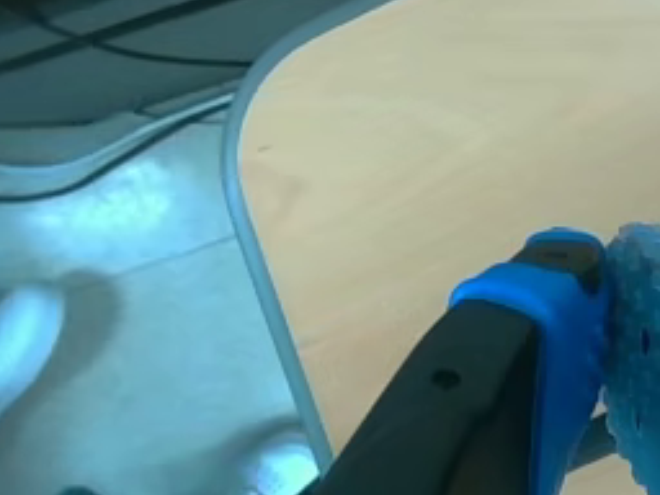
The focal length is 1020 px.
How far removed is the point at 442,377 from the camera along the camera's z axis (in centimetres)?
9.3

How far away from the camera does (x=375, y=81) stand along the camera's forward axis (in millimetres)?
375

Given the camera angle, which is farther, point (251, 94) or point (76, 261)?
point (76, 261)

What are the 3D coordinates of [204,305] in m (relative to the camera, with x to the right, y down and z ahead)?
(-0.132, 0.063, 1.153)

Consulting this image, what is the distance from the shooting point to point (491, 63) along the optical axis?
0.367 metres

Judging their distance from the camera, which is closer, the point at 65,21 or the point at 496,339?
the point at 496,339

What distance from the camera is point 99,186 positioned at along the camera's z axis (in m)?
1.155

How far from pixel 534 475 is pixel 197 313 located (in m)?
1.060

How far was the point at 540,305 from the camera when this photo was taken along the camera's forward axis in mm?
104

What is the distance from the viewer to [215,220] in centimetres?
114.0

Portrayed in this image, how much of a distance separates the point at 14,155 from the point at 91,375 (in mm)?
252

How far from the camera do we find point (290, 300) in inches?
15.44

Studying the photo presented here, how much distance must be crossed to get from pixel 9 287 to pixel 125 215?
0.153 m

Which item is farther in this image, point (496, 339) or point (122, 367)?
point (122, 367)

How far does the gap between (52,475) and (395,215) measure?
3.043 feet

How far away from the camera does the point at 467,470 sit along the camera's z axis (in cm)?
8.1

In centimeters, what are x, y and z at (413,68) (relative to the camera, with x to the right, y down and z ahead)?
(3.1, -6.6, 37.2)

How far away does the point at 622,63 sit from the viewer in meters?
0.358

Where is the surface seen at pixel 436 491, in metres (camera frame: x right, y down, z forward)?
(0.008, 0.018, 0.076)

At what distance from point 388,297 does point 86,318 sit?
2.768 feet

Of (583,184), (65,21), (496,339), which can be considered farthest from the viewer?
(65,21)

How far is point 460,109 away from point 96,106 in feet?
2.061

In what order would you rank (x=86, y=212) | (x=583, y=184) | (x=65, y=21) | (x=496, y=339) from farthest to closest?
1. (x=86, y=212)
2. (x=65, y=21)
3. (x=583, y=184)
4. (x=496, y=339)
